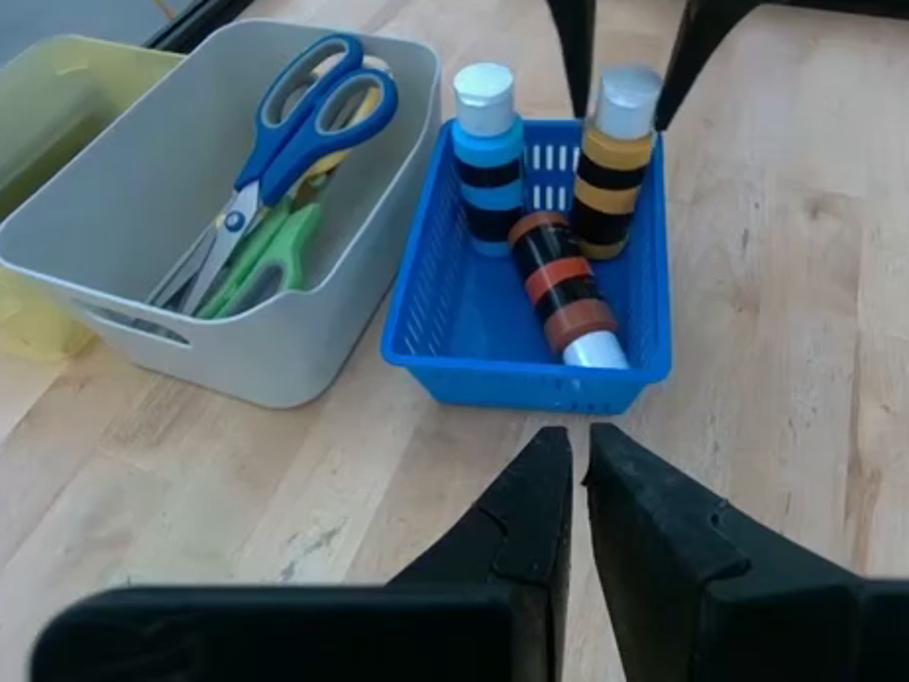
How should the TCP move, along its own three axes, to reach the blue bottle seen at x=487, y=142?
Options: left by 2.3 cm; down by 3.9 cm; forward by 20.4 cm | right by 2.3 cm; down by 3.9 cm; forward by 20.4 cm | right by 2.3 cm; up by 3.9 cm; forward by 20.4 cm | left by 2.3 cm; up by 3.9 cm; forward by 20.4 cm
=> left by 2.3 cm; up by 3.9 cm; forward by 20.4 cm
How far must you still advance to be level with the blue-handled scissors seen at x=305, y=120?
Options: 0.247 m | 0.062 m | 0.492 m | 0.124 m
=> 0.247 m
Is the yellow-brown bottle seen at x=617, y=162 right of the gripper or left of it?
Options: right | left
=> right
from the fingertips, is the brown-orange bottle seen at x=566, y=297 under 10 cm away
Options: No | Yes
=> No
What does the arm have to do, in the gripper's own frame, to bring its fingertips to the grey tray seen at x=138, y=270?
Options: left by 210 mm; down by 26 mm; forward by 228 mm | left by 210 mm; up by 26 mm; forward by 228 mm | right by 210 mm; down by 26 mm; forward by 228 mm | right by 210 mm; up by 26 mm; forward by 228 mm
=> left by 210 mm; down by 26 mm; forward by 228 mm
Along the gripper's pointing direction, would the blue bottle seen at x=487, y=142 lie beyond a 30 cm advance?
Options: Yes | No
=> No
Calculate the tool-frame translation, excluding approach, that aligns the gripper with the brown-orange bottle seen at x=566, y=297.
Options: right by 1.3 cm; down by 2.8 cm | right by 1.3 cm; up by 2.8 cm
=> right by 1.3 cm; down by 2.8 cm
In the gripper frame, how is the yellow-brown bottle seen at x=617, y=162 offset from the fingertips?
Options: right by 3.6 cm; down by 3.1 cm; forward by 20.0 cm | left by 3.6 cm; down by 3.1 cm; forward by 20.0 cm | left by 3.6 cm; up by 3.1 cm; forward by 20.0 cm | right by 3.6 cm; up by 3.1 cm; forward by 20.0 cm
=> right by 3.6 cm; up by 3.1 cm; forward by 20.0 cm
